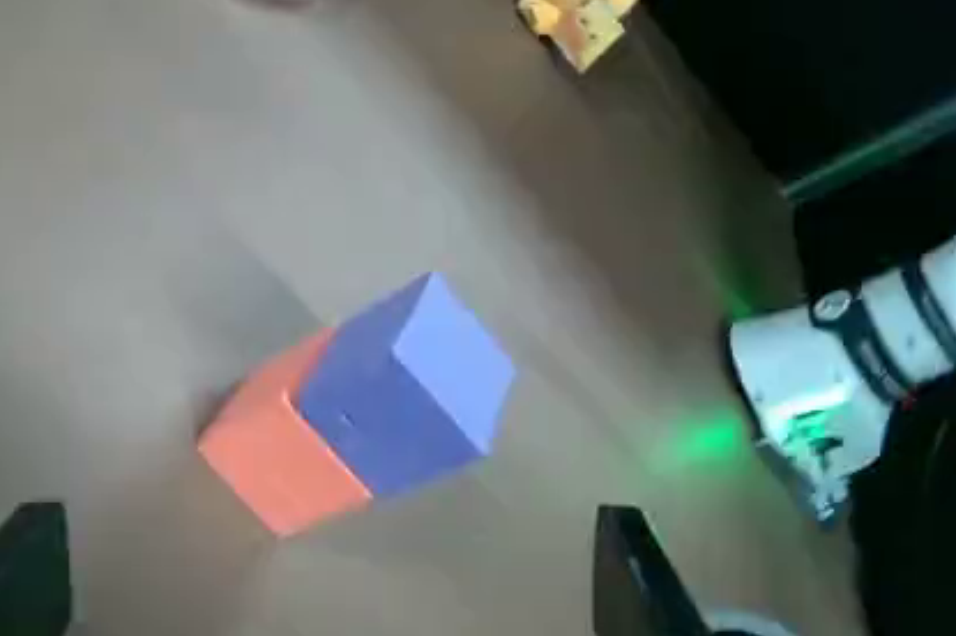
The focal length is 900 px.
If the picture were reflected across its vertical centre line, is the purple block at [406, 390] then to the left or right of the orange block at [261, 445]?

Left

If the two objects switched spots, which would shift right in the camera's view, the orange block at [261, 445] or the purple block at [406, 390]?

The orange block

